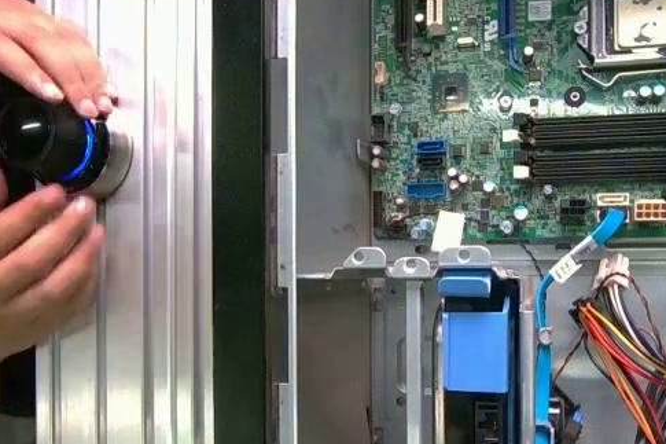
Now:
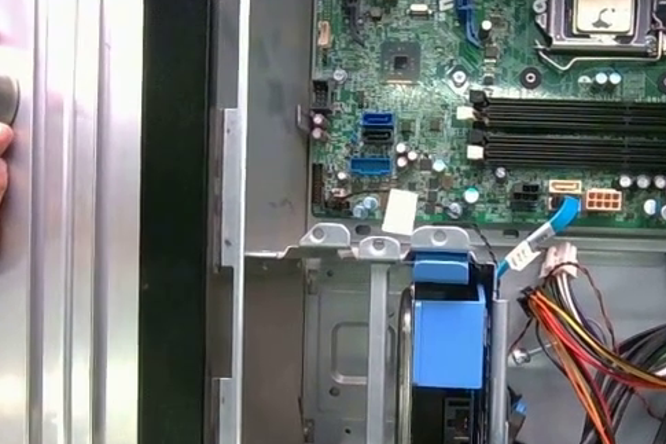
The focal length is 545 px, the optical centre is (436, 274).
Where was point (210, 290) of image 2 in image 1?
[269, 308]
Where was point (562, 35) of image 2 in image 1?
[604, 52]
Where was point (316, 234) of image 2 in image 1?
[357, 257]
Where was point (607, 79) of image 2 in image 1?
[652, 91]
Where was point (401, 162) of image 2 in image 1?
[453, 185]
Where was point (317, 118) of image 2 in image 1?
[376, 150]
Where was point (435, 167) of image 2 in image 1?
[486, 187]
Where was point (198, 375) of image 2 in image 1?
[260, 380]
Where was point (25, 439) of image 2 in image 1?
[141, 441]
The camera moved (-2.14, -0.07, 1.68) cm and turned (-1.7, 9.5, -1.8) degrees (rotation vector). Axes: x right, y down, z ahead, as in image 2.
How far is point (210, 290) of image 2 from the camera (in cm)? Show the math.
Match in image 1: (269, 308)
Lens distortion: small
Without the rotation = (269, 308) rotated by (1.7, -9.5, 1.8) degrees = (163, 286)
Disparity in x = 163 - 210 = -47 px
Pixels from centre = 163 - 436 = -273 px
Depth = (focal length * move right - pixels from centre * move ahead) / disparity = (545 * (-2.14) - (-273) * 1.68) / (-47) = (-1166.3 - (-458.64)) / (-47) = -707.66 / (-47) = 15.1 cm
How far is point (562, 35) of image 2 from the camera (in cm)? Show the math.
Match in image 1: (604, 52)
Lens distortion: small
Without the rotation = (604, 52) rotated by (1.7, -9.5, 1.8) degrees = (517, 45)
Disparity in x = 517 - 562 = -45 px
Pixels from centre = 517 - 436 = 81 px
Depth = (focal length * move right - pixels from centre * move ahead) / disparity = (545 * (-2.14) - 81 * 1.68) / (-45) = (-1166.3 - 136.08) / (-45) = -1302.38 / (-45) = 28.9 cm
